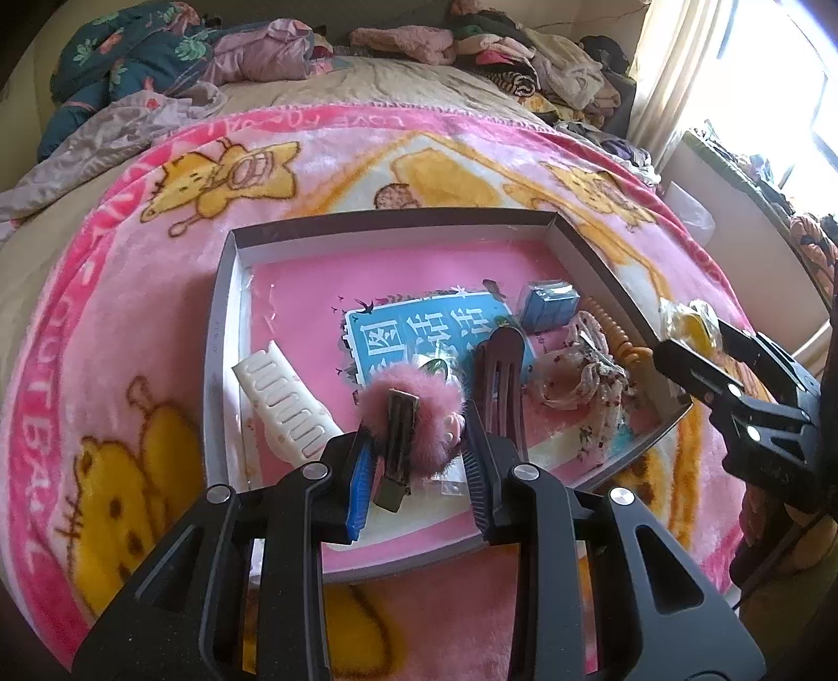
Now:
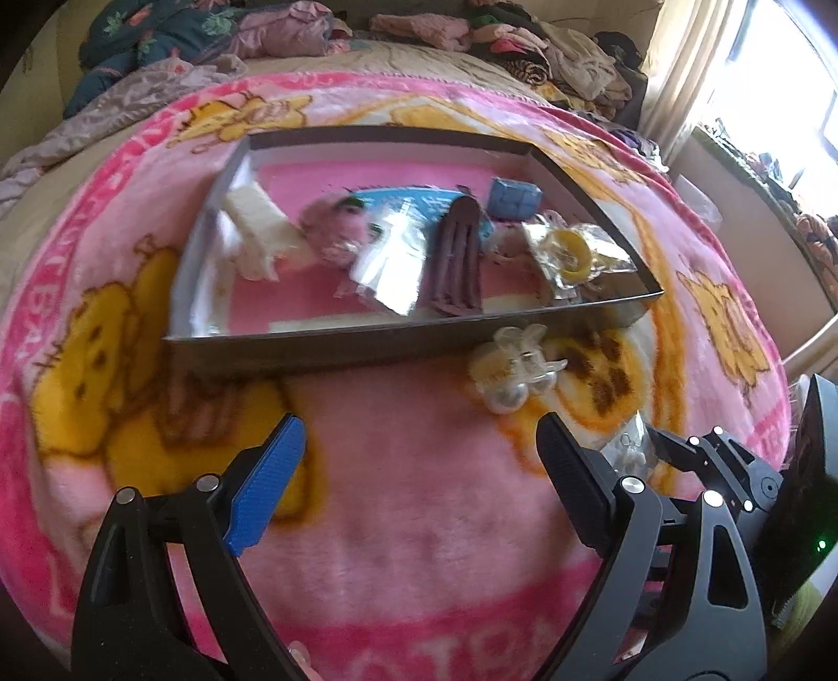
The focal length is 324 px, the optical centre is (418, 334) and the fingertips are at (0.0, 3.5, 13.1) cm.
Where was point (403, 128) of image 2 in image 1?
[417, 208]
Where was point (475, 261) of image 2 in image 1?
[520, 407]
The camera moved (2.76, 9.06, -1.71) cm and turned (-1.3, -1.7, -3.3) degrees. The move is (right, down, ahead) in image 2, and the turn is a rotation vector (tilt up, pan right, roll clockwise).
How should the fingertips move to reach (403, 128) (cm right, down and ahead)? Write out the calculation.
Same point in image 1: (417, 208)
Lens distortion: too large to triangulate
Depth by eye ≈ 26.3 cm
Right of the camera ≈ -1.4 cm
Down from the camera ≈ -19.6 cm
Offset = (right, down, depth) - fingertips = (-1.4, -19.6, 26.3) - (0.0, 3.5, 13.1) = (-1.4, -23.1, 13.2) cm
Between the fingers? no
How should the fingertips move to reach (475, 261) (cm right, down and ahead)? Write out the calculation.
Same point in image 1: (520, 407)
Lens distortion: small
Corrected for the turn = (520, 407) rotated by (1.3, 1.7, 3.3) degrees = (526, 406)
Parallax in y = 406 - 261 = 145 px
Pixels from centre = 406 - 334 = 72 px
Depth = (focal length * move down - pixels from centre * move ahead) / parallax = (324 * 9.06 - 72 * (-1.71)) / 145 = (2935.44 - (-123.12)) / 145 = 3058.56 / 145 = 21.1 cm
Right of the camera ≈ 3.8 cm
Down from the camera ≈ -4.9 cm
Offset = (right, down, depth) - fingertips = (3.8, -4.9, 21.1) - (0.0, 3.5, 13.1) = (3.8, -8.4, 8.0) cm
Between the fingers? no
